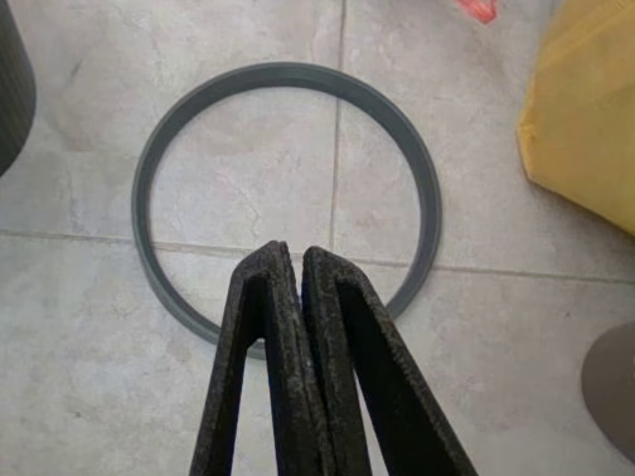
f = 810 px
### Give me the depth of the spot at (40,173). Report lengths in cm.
67.0 cm.

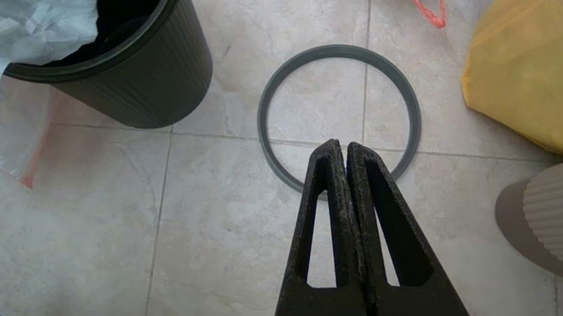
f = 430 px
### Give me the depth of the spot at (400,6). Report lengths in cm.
70.5 cm.

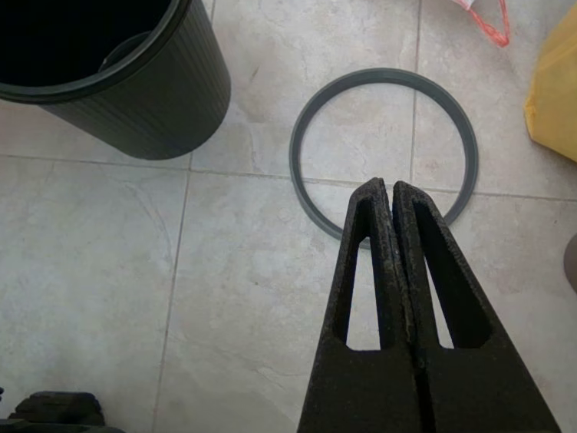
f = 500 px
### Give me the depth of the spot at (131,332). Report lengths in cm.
66.9 cm.

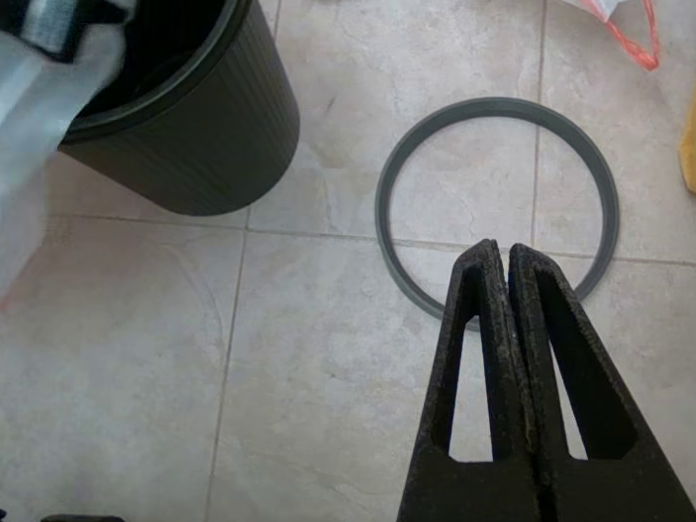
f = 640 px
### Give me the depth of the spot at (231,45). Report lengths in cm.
46.3 cm.

